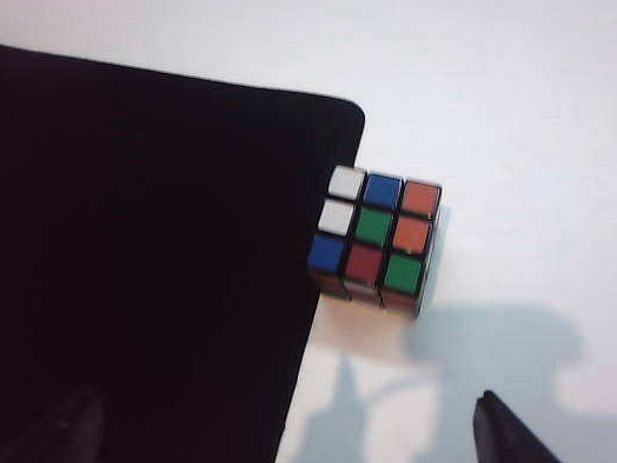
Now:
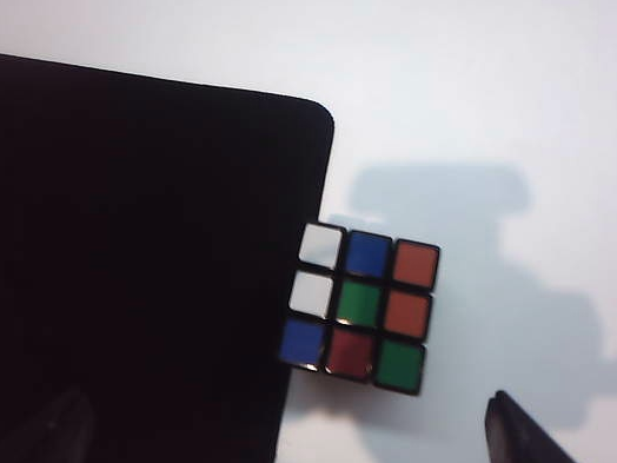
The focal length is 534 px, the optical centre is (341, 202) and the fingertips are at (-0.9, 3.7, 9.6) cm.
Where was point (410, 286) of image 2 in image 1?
[415, 214]
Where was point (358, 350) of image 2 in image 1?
[370, 261]
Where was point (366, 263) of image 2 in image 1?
[381, 197]
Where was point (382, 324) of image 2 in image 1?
[391, 241]
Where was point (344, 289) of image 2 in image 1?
[362, 215]
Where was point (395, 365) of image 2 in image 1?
[399, 272]
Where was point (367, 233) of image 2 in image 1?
[383, 177]
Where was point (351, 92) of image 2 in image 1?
[373, 95]
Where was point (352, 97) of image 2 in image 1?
[376, 100]
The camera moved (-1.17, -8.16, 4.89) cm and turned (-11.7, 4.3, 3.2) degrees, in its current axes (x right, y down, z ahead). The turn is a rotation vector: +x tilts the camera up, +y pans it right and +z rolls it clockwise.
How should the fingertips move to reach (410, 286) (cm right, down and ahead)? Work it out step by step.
In image 1: (415, 214)
Lens distortion: small
Without the rotation = (415, 214) rotated by (11.7, -4.3, -3.2) degrees = (373, 101)
Disparity in y = 101 - 286 = -185 px
Pixels from centre = 101 - 202 = -101 px
Depth = (focal length * move down - pixels from centre * move ahead) / disparity = (534 * (-8.16) - (-101) * 4.89) / (-185) = (-4357.44 - (-493.89)) / (-185) = -3863.55 / (-185) = 20.9 cm
Right of the camera = (x - centre x) * depth / focal length = (410 - 341) * 20.9 / 534 = 2.7 cm
Down from the camera = (y - centre y) * depth / focal length = (286 - 202) * 20.9 / 534 = 3.3 cm
From the fingertips = (right, down, depth) - fingertips = (2.7, 3.3, 20.9) - (-0.9, 3.7, 9.6) = (3.6, -0.4, 11.3) cm
Between the fingers? no
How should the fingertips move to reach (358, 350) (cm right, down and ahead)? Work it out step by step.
In image 1: (370, 261)
Lens distortion: small
Without the rotation = (370, 261) rotated by (11.7, -4.3, -3.2) degrees = (330, 151)
Disparity in y = 151 - 350 = -199 px
Pixels from centre = 151 - 202 = -51 px
Depth = (focal length * move down - pixels from centre * move ahead) / disparity = (534 * (-8.16) - (-51) * 4.89) / (-199) = (-4357.44 - (-249.39)) / (-199) = -4108.05 / (-199) = 20.6 cm
Right of the camera = (x - centre x) * depth / focal length = (358 - 341) * 20.6 / 534 = 0.7 cm
Down from the camera = (y - centre y) * depth / focal length = (350 - 202) * 20.6 / 534 = 5.7 cm
From the fingertips = (right, down, depth) - fingertips = (0.7, 5.7, 20.6) - (-0.9, 3.7, 9.6) = (1.6, 2.0, 11.0) cm
Between the fingers? no
